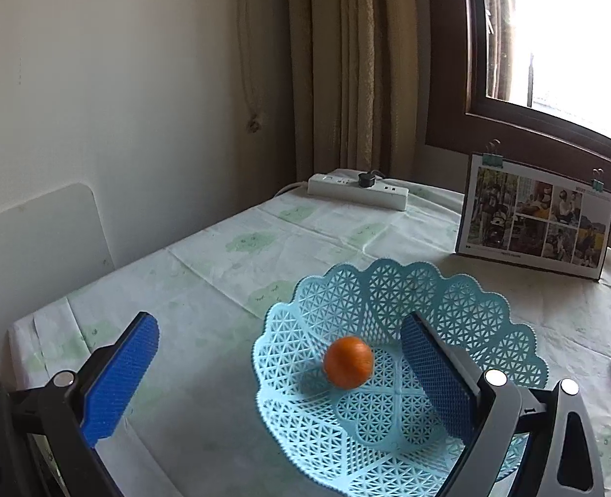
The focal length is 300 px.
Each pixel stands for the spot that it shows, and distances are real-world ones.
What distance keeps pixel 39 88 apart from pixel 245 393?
61.1cm

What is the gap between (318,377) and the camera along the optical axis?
0.718ft

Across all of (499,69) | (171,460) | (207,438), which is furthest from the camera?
(499,69)

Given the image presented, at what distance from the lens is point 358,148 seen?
77.7cm

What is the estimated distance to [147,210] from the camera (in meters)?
0.63

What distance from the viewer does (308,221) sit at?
0.47 metres

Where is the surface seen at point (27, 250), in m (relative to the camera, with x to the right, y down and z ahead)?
(-0.549, 0.014, 0.411)

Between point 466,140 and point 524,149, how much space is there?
0.593 ft

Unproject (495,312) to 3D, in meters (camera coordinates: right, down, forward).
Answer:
(0.166, 0.058, 0.222)

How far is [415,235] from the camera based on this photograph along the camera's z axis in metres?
0.44

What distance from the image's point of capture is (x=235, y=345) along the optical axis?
0.25 meters

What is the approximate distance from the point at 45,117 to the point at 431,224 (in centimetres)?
73.0

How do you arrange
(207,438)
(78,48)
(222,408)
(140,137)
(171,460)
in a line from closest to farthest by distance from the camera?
1. (171,460)
2. (207,438)
3. (222,408)
4. (78,48)
5. (140,137)

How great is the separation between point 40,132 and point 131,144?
211 mm

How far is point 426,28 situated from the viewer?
64.1cm

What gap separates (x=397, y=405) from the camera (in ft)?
0.66

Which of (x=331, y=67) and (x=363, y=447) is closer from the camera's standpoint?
(x=363, y=447)

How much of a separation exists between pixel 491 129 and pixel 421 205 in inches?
16.14

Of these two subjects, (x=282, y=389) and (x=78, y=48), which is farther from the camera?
(x=78, y=48)

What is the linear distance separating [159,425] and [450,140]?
35.75 inches

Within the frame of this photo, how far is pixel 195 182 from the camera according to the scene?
70.8cm

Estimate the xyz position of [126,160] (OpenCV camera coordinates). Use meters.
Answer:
(-0.381, -0.185, 0.545)

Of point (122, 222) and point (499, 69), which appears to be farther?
point (499, 69)
